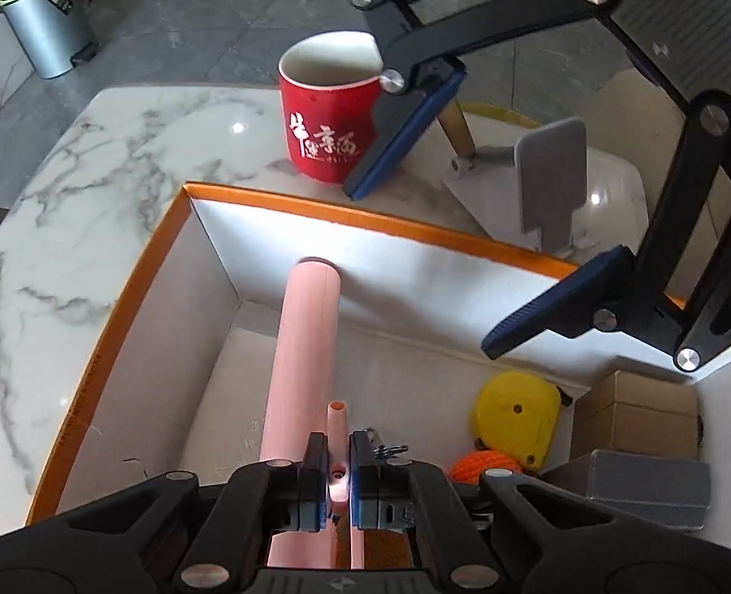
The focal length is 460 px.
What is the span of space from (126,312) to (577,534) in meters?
0.183

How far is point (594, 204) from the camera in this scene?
0.308 m

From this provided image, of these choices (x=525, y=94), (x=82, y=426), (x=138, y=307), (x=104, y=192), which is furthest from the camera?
(x=525, y=94)

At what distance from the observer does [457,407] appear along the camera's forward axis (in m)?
0.227

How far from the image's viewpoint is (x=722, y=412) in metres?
0.178

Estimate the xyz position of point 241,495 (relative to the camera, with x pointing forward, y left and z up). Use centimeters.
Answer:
(8.0, 2.4, -3.8)

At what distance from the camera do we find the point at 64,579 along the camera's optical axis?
4.7 centimetres

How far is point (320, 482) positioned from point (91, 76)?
61.21 inches

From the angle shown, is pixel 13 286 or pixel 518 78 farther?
pixel 518 78

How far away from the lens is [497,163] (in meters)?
0.295

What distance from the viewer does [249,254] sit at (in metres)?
0.235

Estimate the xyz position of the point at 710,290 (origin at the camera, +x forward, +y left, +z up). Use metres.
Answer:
(0.097, -0.092, 0.004)

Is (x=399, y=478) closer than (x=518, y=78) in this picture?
Yes

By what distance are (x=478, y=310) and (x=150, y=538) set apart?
0.629 feet

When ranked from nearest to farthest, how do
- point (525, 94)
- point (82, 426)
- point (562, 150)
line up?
point (82, 426) < point (562, 150) < point (525, 94)

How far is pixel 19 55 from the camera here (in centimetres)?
112.4

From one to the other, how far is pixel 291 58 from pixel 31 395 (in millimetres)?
274

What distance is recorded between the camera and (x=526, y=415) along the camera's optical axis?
22.1cm

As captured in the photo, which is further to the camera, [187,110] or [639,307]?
[187,110]

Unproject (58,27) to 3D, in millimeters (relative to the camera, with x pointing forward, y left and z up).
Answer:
(1043, 963, 900)

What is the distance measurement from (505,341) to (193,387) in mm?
164

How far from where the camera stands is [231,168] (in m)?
0.303

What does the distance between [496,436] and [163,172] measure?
282 millimetres
